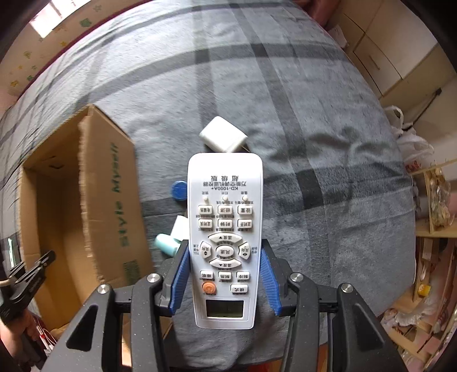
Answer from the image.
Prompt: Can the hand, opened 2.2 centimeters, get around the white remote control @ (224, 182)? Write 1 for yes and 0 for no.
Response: 0

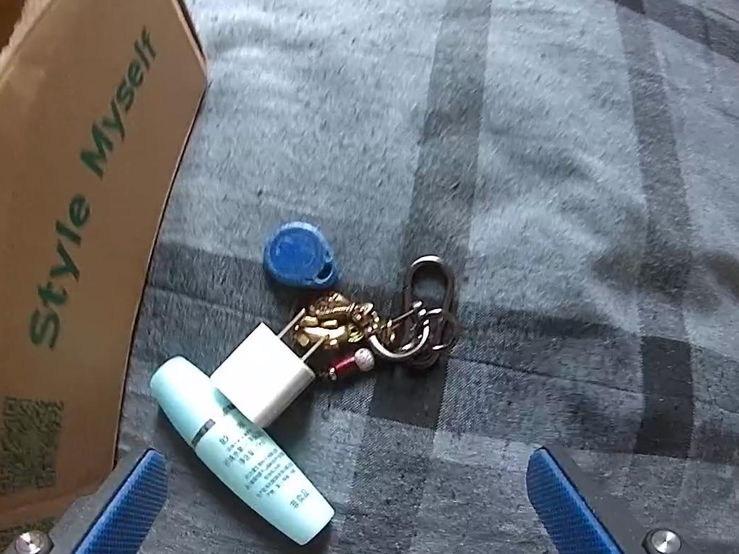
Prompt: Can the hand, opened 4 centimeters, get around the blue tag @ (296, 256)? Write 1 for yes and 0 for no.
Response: 1

